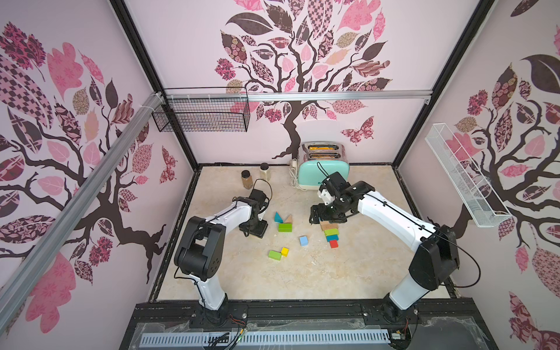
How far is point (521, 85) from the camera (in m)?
0.609
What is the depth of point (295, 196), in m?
1.099
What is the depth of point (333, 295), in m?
0.804
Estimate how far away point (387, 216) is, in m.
0.525
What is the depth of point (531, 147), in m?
0.584
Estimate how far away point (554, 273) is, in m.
0.542
